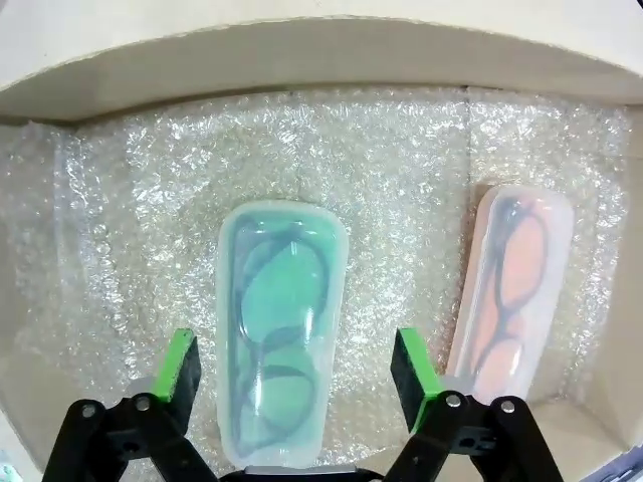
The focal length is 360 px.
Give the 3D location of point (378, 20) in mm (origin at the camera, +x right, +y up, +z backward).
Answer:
(16, 66, -90)

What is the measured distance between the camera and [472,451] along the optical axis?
0.09m

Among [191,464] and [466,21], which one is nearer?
[191,464]

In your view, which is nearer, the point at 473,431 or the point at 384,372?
the point at 473,431

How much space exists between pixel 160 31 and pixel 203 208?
101 millimetres

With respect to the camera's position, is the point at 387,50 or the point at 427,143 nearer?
the point at 387,50

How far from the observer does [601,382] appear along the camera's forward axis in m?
0.21

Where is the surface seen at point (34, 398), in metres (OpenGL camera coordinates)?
(-0.123, -0.064, -0.111)

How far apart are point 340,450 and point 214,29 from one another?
0.24 m

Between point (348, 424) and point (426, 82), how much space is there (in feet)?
0.69

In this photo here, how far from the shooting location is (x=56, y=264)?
14.0cm

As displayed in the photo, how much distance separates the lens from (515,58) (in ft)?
0.39

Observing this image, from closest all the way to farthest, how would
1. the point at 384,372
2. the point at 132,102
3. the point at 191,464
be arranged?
the point at 191,464, the point at 132,102, the point at 384,372

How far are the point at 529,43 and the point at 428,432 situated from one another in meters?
0.13

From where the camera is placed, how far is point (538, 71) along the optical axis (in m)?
0.13

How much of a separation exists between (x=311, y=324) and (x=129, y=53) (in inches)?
5.74

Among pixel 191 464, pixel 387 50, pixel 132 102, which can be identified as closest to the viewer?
pixel 191 464

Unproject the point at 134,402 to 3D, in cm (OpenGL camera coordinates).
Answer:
(-5.5, -4.5, -9.0)

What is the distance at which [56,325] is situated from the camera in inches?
5.29

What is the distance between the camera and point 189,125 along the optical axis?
16.0 cm

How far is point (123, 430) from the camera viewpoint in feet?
0.26

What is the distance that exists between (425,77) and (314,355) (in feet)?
0.50

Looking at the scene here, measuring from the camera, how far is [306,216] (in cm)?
17.4
